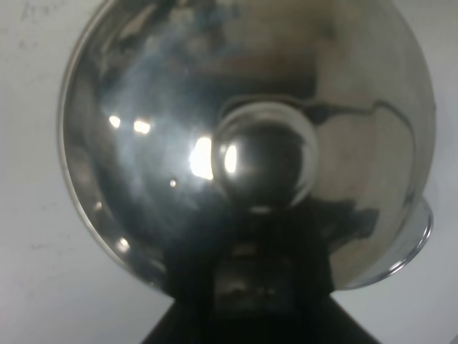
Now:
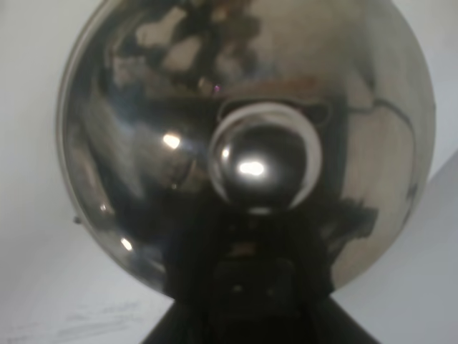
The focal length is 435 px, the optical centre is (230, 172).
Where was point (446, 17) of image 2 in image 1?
out of view
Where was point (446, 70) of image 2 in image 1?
out of view
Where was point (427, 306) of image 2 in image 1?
out of view
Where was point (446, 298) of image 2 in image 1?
out of view
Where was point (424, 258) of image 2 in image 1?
out of view
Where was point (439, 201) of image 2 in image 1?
out of view
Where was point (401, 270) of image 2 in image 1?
out of view
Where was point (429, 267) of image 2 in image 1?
out of view
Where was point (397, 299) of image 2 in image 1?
out of view
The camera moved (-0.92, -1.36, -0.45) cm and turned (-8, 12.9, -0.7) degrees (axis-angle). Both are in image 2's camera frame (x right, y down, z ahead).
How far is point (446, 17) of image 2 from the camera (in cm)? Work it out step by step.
Same point in image 1: out of view, so can't triangulate
Estimated depth ≈ 31.9 cm
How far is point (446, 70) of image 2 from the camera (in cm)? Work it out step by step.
Same point in image 1: out of view, so can't triangulate
Estimated depth ≈ 37.1 cm
